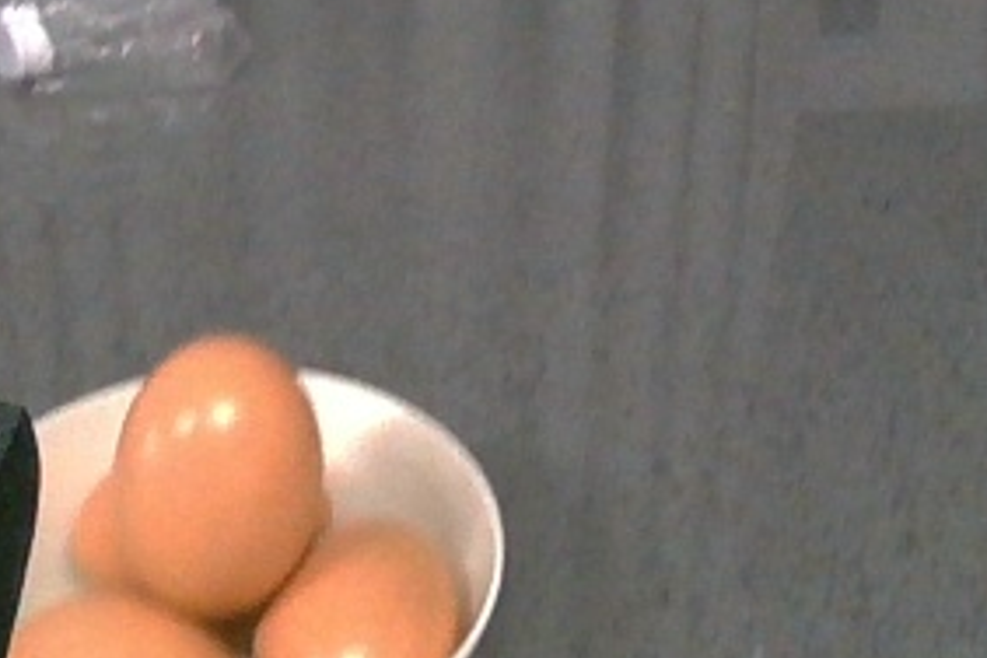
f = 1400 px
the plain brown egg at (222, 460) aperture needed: 0.040m
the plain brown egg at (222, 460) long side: 0.057m
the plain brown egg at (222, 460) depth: 0.273m
